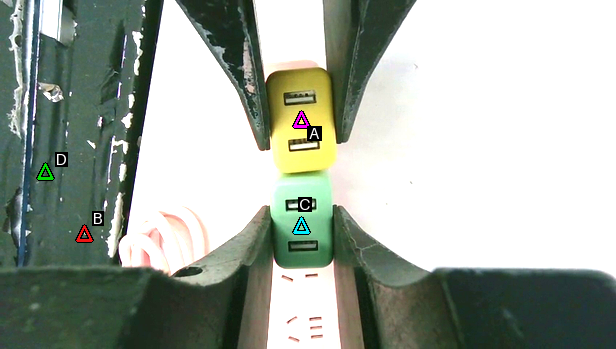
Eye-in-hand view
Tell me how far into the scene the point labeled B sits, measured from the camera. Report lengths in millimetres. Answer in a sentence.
The depth of the point labeled B is 210 mm.
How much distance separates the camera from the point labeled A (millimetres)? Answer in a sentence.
The range from the camera to the point labeled A is 120 mm.
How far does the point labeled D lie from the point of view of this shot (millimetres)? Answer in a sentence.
The scene depth at the point labeled D is 200 mm.
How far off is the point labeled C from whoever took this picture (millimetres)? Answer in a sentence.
The point labeled C is at a depth of 128 mm.
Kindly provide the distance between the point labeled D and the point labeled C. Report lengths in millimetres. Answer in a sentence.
The distance from the point labeled D to the point labeled C is 183 mm.
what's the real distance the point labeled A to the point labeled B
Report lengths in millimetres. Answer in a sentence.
The estimated distance from the point labeled B to the point labeled A is 183 mm.
